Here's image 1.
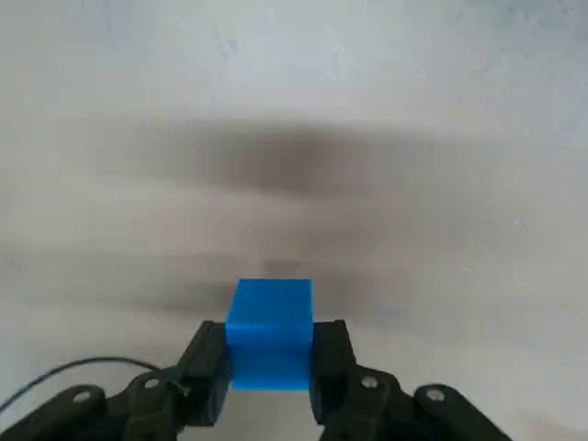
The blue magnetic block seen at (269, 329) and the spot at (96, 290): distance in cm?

14.0 centimeters

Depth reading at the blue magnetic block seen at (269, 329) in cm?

12.1 centimeters

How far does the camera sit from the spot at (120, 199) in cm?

19.0 centimeters

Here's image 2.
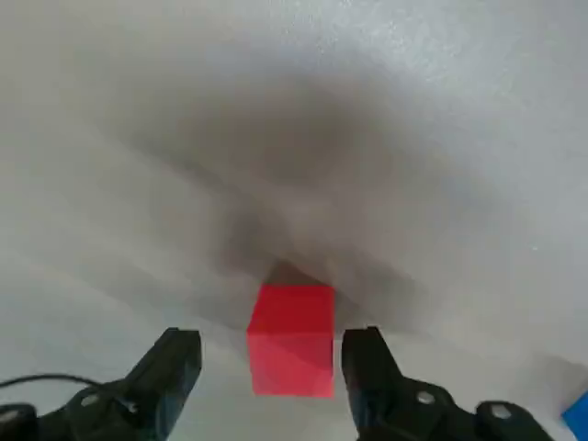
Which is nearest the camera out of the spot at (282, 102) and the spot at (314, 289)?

The spot at (282, 102)

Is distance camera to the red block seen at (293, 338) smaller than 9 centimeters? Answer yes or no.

No

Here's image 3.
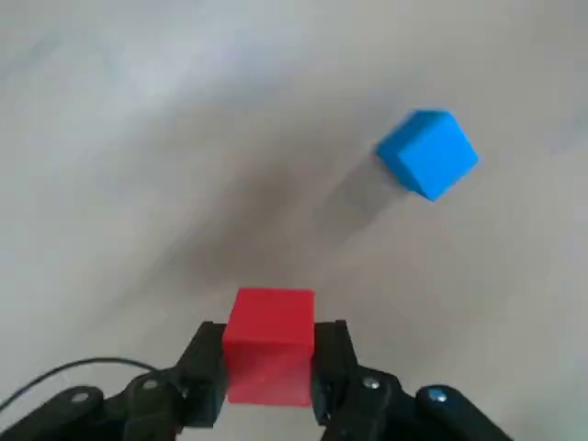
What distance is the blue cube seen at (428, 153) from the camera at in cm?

18.9 centimeters

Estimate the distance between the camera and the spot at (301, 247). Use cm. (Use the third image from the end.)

20.0 centimeters

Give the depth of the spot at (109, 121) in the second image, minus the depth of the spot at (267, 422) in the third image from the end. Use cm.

-10.5 centimeters

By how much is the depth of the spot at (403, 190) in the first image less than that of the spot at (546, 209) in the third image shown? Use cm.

6.5 centimeters

